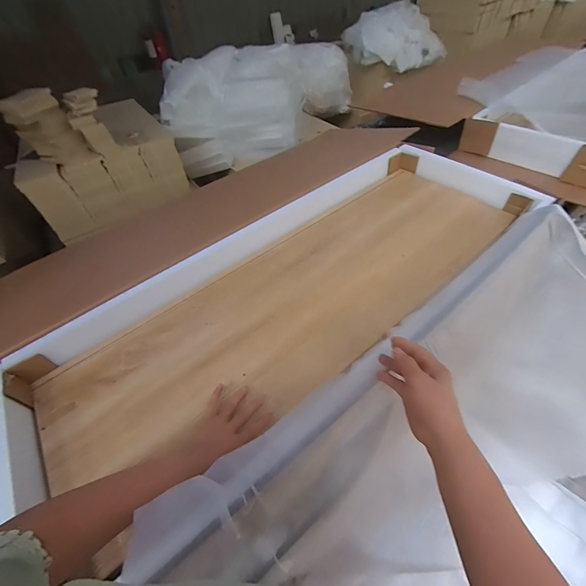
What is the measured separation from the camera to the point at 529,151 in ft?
3.287

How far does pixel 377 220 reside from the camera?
2.691 feet

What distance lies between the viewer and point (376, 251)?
74.8cm

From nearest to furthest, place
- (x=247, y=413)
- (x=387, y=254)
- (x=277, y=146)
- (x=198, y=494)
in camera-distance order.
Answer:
1. (x=198, y=494)
2. (x=247, y=413)
3. (x=387, y=254)
4. (x=277, y=146)

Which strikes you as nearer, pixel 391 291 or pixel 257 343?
pixel 257 343

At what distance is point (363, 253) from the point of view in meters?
0.747

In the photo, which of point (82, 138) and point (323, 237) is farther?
point (82, 138)

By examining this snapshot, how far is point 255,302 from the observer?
0.666m

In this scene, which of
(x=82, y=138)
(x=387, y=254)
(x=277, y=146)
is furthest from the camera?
(x=277, y=146)

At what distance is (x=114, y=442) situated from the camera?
505mm

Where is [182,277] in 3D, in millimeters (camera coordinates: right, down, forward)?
(-269, -38, 688)

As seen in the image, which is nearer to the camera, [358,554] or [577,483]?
[358,554]

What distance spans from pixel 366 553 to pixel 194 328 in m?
0.777

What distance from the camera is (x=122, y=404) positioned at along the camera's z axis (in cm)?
54.9

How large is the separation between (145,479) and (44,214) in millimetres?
1754

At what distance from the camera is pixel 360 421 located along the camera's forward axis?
47.4 centimetres

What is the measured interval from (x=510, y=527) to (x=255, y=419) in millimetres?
357

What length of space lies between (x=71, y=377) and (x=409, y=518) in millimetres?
895

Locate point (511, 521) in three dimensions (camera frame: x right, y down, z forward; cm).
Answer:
(20.2, 21.1, 26.0)

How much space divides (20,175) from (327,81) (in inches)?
80.80

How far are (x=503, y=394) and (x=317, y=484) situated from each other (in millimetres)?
698

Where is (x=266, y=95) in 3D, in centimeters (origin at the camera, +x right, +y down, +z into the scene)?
(-16.7, -123.3, 175.8)

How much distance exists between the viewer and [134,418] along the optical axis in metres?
0.530
